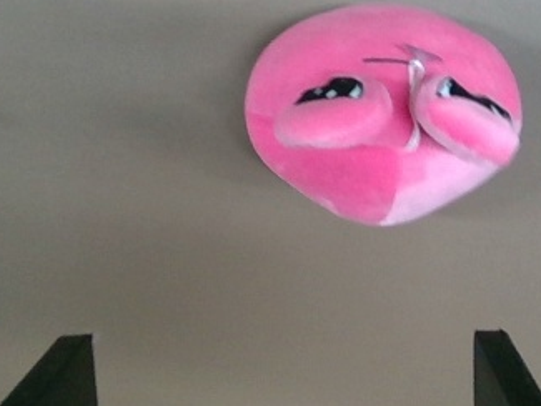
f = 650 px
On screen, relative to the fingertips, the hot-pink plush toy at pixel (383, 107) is higher.
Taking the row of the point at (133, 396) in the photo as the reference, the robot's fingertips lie above it.
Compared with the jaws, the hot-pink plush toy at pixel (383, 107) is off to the right.
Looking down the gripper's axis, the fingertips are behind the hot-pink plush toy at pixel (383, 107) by 0.17 m.
